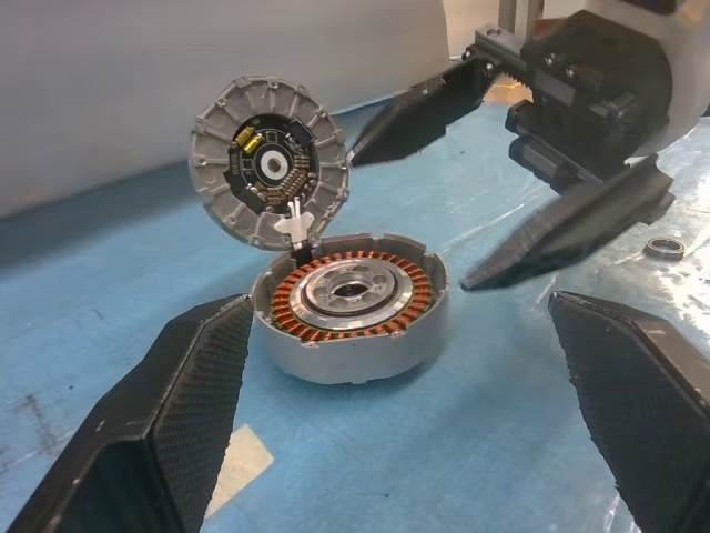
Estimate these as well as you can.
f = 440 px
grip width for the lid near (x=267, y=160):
8.5 centimetres
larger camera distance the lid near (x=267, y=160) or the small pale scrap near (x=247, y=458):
the lid
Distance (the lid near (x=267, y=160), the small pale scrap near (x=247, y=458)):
14.6 centimetres
